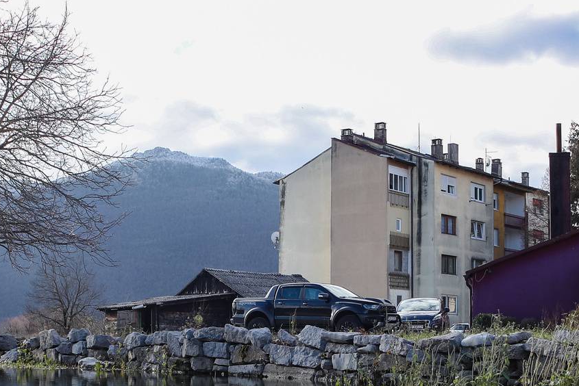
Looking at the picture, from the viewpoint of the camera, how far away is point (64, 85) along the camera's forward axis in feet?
69.9

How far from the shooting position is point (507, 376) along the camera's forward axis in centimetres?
1180

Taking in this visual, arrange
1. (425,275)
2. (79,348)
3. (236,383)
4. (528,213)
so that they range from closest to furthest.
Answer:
(236,383), (79,348), (425,275), (528,213)

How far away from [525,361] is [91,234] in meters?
14.0

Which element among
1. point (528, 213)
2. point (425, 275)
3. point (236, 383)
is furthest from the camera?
point (528, 213)

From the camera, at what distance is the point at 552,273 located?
1175 inches

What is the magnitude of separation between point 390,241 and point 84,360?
118ft

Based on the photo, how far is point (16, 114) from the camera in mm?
21150

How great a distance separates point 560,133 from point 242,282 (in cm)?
1773

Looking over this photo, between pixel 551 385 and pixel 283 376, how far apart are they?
5798 mm

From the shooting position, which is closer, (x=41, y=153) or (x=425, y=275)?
(x=41, y=153)

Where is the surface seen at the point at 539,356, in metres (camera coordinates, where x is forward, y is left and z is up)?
(11.39, -3.52, -2.32)

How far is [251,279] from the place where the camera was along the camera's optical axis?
44596 millimetres

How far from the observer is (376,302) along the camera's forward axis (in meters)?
22.8

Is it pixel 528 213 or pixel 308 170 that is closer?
pixel 308 170

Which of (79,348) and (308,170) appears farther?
(308,170)

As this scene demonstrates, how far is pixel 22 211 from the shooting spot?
21338 millimetres

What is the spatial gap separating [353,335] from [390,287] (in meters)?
39.3

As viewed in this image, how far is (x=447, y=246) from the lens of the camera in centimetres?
5540

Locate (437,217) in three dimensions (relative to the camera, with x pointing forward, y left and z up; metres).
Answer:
(54.75, -9.85, -1.77)

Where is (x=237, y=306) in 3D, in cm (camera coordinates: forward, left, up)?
(2486, 162, -356)

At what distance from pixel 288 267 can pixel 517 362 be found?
44721mm

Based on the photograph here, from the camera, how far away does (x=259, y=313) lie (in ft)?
76.3
